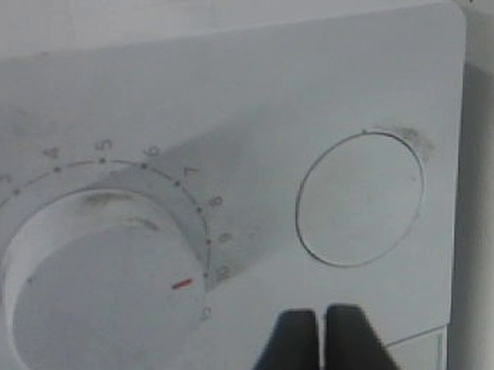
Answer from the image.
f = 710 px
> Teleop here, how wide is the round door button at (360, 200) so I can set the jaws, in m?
0.035m
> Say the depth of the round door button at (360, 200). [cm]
17.2cm
